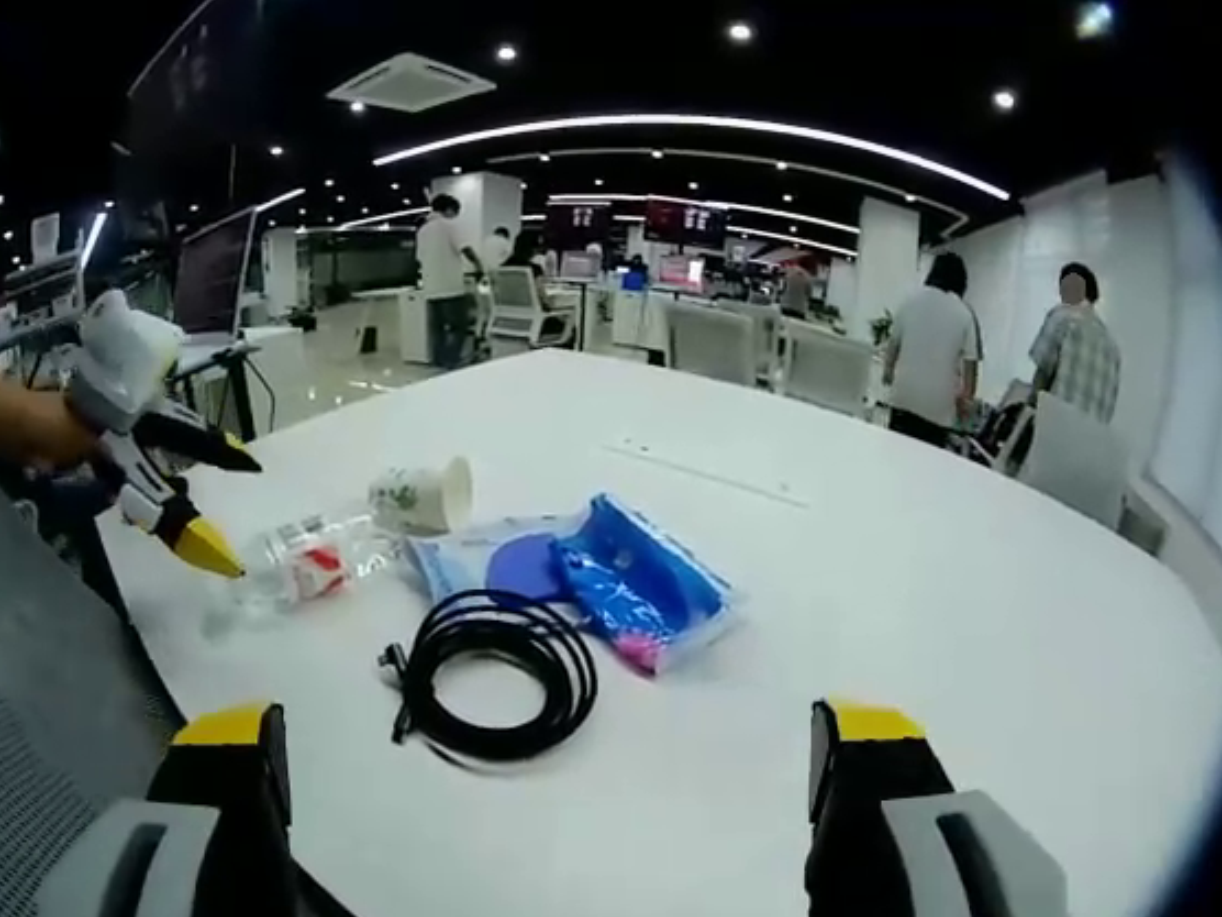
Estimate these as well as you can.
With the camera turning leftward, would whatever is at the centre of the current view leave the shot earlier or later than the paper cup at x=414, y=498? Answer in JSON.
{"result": "earlier"}
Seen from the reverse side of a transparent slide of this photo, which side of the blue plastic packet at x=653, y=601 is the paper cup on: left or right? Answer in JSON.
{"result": "right"}
